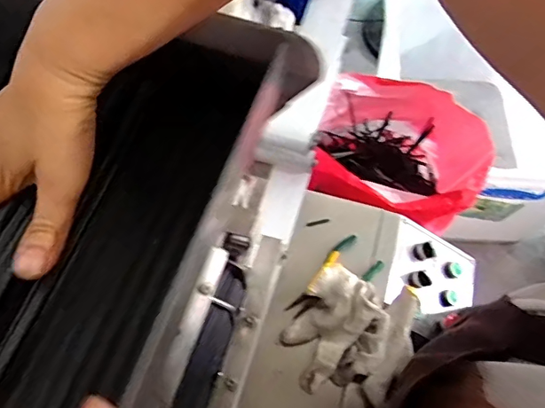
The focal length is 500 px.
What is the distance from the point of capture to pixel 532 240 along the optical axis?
52.98 inches

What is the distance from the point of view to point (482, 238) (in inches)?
54.64

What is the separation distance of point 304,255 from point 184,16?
59.9 cm

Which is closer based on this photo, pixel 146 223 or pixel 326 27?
pixel 146 223

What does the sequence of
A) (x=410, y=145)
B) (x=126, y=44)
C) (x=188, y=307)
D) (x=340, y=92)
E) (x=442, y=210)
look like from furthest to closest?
(x=410, y=145) > (x=340, y=92) > (x=442, y=210) > (x=188, y=307) > (x=126, y=44)

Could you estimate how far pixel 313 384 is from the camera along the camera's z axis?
67.2 cm

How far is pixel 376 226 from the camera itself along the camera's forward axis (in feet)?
2.59

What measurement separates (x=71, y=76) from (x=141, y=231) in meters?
0.10

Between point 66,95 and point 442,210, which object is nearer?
point 66,95

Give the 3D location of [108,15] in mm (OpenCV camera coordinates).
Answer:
(-74, -85, 225)

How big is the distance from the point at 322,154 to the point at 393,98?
23.4 centimetres

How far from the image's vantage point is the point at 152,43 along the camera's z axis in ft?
0.78

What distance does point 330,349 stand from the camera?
669 millimetres

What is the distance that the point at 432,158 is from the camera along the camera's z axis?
3.347 ft

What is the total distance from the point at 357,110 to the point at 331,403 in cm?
54.4

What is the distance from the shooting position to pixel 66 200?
0.822ft

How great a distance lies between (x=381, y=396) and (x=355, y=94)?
1.750 ft

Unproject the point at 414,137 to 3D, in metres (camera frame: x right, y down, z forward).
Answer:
(0.293, -0.138, 1.023)

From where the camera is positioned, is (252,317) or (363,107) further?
(363,107)

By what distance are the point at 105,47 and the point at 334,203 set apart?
60.3 cm

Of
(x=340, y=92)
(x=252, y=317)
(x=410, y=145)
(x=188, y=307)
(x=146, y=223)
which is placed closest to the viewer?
(x=146, y=223)

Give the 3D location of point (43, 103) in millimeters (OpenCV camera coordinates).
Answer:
(-110, -48, 238)

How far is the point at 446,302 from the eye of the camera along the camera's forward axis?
0.78 m
